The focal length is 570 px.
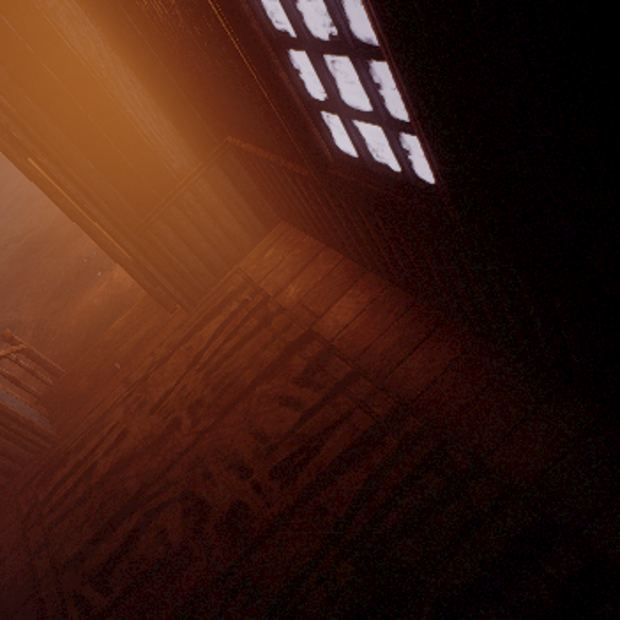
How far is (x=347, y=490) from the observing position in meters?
3.02

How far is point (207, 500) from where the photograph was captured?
336cm

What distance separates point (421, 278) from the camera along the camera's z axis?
3326 millimetres

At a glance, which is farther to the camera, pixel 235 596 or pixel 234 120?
pixel 234 120

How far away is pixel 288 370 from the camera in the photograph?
3726 millimetres

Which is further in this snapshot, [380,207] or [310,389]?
[310,389]

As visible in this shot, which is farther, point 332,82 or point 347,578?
point 347,578

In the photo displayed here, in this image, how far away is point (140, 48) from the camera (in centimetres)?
368

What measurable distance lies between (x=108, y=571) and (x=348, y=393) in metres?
1.91

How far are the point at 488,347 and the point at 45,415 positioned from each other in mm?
3580

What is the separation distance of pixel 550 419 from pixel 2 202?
12.4m

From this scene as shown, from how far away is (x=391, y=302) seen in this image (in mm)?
3737

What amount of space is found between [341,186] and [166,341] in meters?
2.20

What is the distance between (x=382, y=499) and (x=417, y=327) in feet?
3.56

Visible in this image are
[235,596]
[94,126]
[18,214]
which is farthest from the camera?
[18,214]

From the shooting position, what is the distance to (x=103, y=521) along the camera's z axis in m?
3.65

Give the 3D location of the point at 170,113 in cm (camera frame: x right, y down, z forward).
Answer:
(-100, -136, 396)

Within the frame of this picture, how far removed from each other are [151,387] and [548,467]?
2797mm

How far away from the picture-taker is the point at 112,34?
3.55 metres

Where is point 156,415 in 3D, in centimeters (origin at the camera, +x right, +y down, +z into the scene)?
(-115, 80, 406)

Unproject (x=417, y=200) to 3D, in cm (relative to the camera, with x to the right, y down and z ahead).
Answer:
(45, -47, 261)

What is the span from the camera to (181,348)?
14.4ft

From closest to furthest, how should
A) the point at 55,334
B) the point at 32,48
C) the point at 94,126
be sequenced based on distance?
the point at 32,48
the point at 94,126
the point at 55,334
